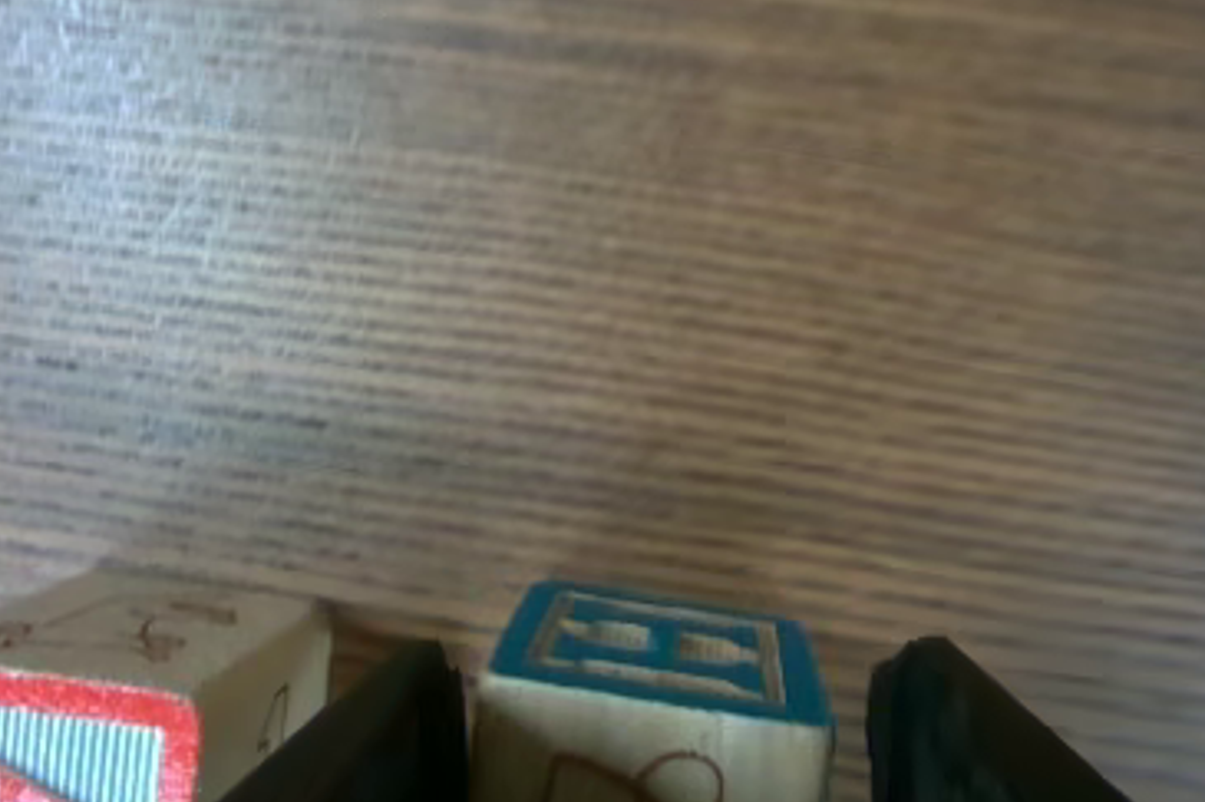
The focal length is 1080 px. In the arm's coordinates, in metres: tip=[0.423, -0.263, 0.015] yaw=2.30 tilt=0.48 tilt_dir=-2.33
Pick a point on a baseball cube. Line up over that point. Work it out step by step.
Baseball cube: at (655, 724)
Going straight down, the gripper lands at: (670, 697)
Gap right in the picture ~ -0.001 m
Gap up in the picture ~ 0.003 m
Picture right, in the arm's axes = (cos(yaw), sin(yaw)) = (cos(2.30), sin(2.30)) = (-0.666, 0.746)
Picture up, in the arm's axes = (-sin(yaw), cos(yaw)) = (-0.746, -0.666)
Move = gap right * picture right + gap up * picture up = -0.001 * (-0.666, 0.746) + 0.003 * (-0.746, -0.666) = (-0.002, -0.003) m
Target = tip + move = (0.423, -0.263) + (-0.002, -0.003) = (0.421, -0.266) m
Length of the move = sqrt((-0.002)**2 + (-0.003)**2) = 0.004 m
Lined up before the move (within 0.02 m)? 0.004 < 0.02, so yes
